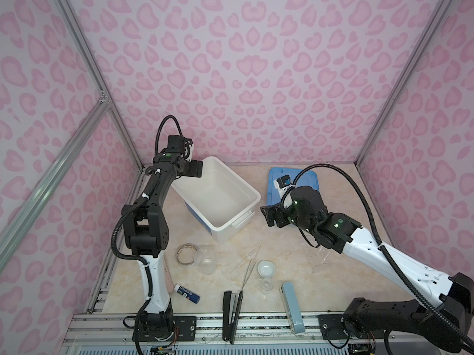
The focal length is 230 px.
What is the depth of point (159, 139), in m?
0.752
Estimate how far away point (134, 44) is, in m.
0.826
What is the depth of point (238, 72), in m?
0.909
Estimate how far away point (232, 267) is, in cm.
88.5
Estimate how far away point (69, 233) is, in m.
0.768
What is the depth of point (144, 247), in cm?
57.1
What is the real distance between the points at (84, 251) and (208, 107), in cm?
74.8
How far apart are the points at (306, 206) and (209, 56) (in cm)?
67.7
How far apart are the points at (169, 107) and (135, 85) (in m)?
0.156
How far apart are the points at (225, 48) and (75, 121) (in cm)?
59.6
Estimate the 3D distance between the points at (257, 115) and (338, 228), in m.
0.683
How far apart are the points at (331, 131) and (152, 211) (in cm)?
93.1
